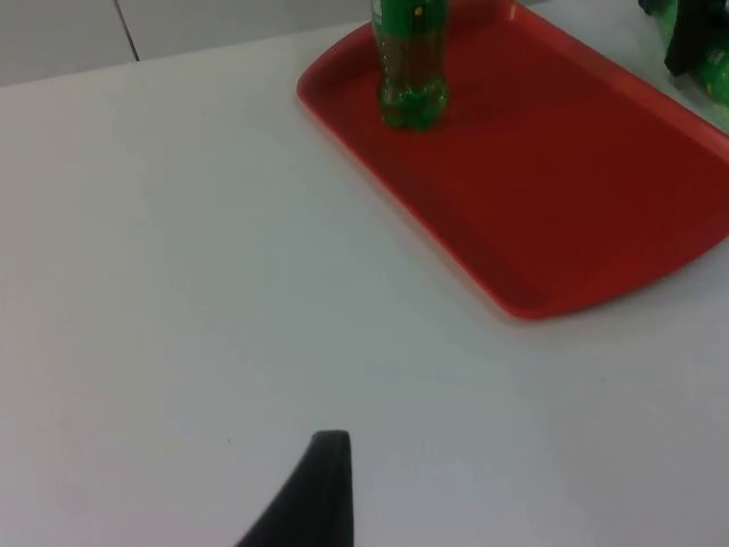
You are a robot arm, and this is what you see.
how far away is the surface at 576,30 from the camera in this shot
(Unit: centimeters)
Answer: That's 70.2 centimeters.
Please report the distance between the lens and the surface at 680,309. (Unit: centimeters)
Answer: About 48.2 centimeters.
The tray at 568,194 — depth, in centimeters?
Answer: It's 55.5 centimeters away.
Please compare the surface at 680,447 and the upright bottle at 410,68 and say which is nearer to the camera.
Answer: The surface at 680,447, by the look of it.
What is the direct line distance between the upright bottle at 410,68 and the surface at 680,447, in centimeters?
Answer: The distance is about 34.5 centimeters.
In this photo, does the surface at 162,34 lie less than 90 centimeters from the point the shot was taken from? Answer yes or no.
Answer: Yes
